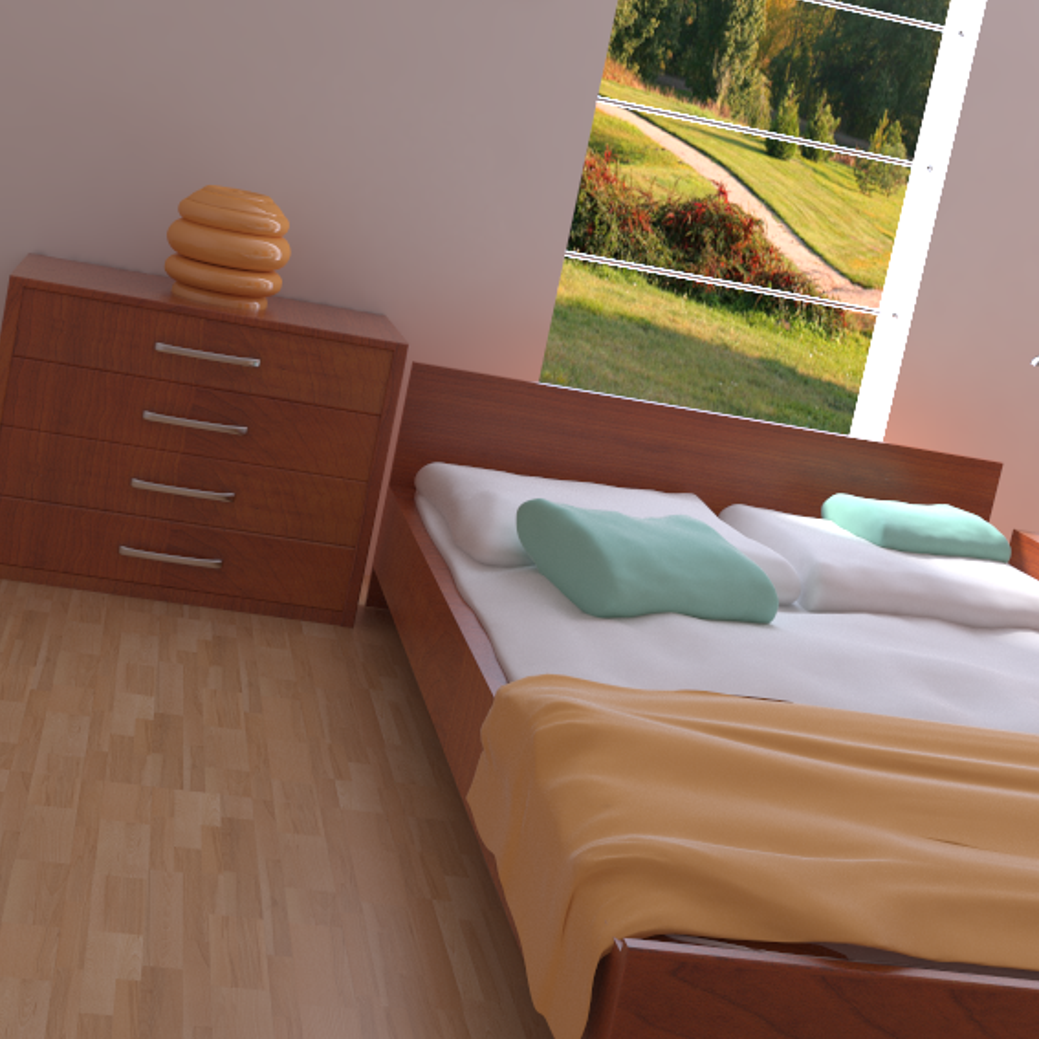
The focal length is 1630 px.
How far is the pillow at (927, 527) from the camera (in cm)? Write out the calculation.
Edge pixels: (824, 518), (1005, 537)
True size: about 39.8 cm
Size in pixels = sqrt((1005 - 824)^2 + (537 - 518)^2) = 182 px
Distance from the camera = focal length * true size / size in pixels = 1630 * 39.8 / 182 = 356.5 cm
